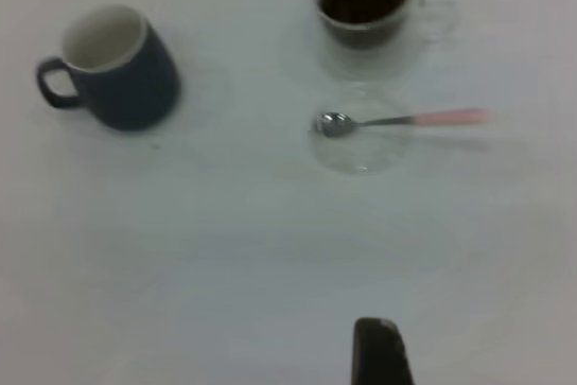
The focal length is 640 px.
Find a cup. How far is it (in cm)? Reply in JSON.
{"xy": [121, 69], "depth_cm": 54.4}
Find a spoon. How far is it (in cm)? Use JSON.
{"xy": [331, 123], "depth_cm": 57.6}
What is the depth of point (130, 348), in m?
0.511
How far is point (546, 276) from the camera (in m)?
0.476
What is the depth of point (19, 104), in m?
0.658
